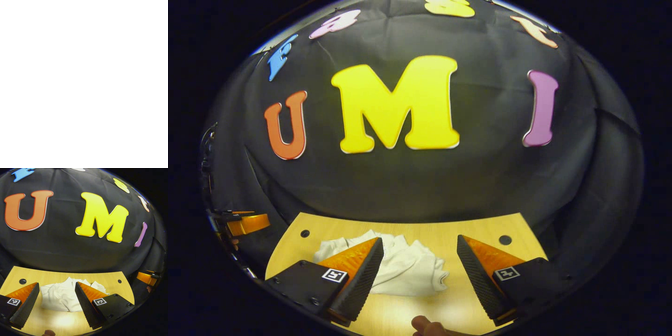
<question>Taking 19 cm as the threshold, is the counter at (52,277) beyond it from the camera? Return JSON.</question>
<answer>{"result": true}</answer>
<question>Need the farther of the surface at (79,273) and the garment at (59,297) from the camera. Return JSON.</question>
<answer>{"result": "surface at (79,273)"}</answer>
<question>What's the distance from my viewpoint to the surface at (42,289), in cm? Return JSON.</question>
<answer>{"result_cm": 32}</answer>
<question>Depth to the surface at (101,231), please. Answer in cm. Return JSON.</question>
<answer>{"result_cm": 38}</answer>
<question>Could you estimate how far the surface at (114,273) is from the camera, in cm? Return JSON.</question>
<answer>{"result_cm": 66}</answer>
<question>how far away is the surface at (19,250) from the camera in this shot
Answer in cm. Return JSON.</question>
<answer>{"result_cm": 31}</answer>
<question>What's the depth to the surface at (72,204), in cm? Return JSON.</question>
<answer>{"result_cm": 28}</answer>
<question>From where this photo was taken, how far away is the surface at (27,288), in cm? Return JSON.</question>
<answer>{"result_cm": 8}</answer>
